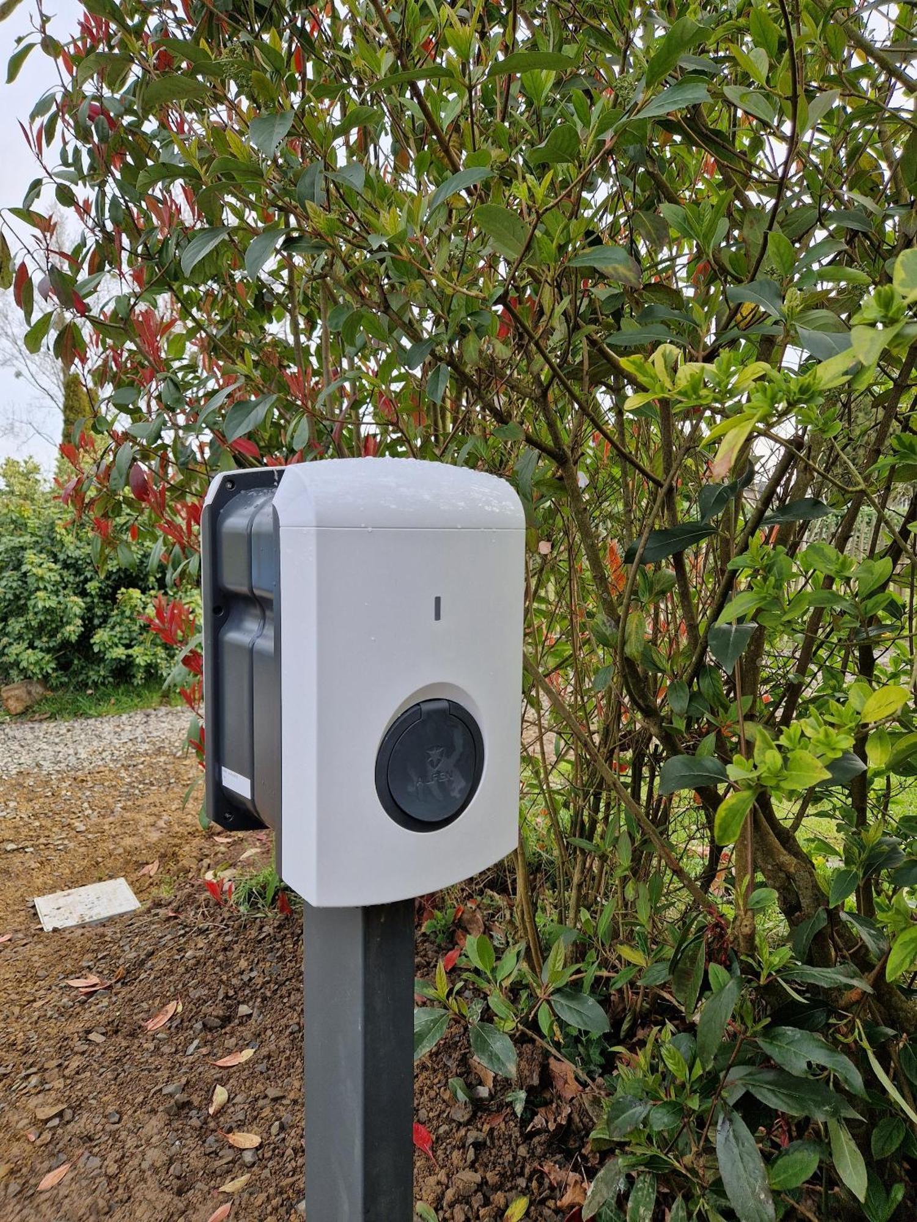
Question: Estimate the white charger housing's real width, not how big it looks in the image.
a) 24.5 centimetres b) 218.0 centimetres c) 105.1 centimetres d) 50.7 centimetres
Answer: a

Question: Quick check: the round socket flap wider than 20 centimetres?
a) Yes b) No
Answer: b

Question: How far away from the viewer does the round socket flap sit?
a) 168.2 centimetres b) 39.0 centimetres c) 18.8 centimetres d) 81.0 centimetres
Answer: d

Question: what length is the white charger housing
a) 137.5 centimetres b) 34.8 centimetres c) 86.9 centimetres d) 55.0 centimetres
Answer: b

